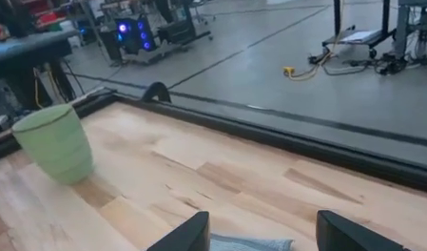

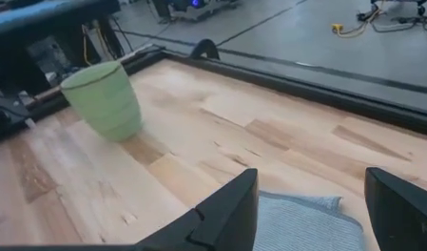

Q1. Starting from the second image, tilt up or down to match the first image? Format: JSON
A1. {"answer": "up"}

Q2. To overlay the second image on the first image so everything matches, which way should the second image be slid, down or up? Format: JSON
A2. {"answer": "down"}

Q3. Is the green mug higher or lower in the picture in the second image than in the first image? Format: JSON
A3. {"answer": "higher"}

